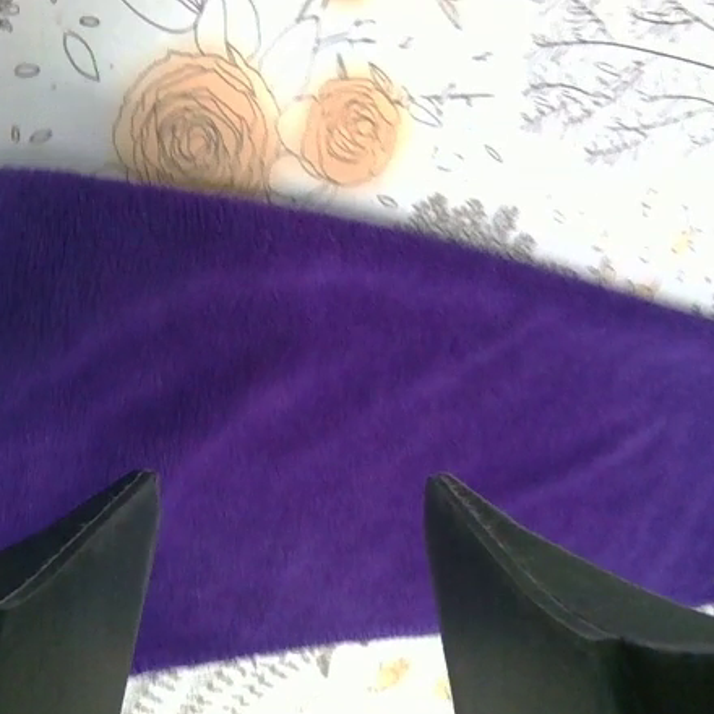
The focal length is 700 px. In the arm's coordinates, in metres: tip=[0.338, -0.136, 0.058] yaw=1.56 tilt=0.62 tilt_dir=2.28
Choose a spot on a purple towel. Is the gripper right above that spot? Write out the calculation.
Purple towel: pixel (301, 359)
Spot straight below the gripper: (209, 396)
Error right in the picture ≈ 0.027 m
Error up in the picture ≈ 0.005 m
Picture right, in the arm's axes = (cos(yaw), sin(yaw)) = (cos(1.56), sin(1.56)) = (0.011, 1.000)
Picture up, in the arm's axes = (-sin(yaw), cos(yaw)) = (-1.000, 0.011)
Move = error right * picture right + error up * picture up = 0.027 * (0.011, 1.000) + 0.005 * (-1.000, 0.011) = (-0.005, 0.027) m
New position = tip + move = (0.338, -0.136) + (-0.005, 0.027) = (0.333, -0.109) m
Distance to move = sqrt((-0.005)^2 + 0.027^2) = 0.027 m
Lined up (within 0.02 m)? 0.027 >= 0.02, so no
